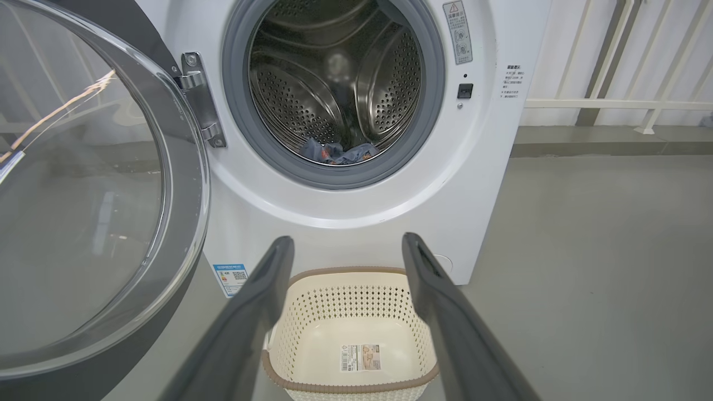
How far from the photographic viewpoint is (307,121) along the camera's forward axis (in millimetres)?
752

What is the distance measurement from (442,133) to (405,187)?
114mm

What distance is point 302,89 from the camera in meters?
0.712

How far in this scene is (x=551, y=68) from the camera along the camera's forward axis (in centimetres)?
118.1

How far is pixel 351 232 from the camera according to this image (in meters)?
0.521

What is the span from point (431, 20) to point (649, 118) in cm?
161.2

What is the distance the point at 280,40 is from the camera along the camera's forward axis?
639 millimetres

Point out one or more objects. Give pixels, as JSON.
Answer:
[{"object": "shallow inner groove", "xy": [426, 261]}]

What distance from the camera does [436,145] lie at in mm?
448

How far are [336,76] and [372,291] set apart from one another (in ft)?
1.767

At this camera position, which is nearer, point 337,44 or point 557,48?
point 337,44

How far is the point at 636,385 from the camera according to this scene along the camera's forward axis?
441 mm

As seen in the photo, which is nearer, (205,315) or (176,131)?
(176,131)

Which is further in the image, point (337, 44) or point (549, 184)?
point (549, 184)

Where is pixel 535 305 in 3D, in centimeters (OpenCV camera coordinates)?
(40.4, 24.7, 59.1)

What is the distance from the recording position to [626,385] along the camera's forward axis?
17.43 inches

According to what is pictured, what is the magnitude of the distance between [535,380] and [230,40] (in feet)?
2.395

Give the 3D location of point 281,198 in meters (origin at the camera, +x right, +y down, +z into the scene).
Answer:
(-0.135, 0.006, 0.491)
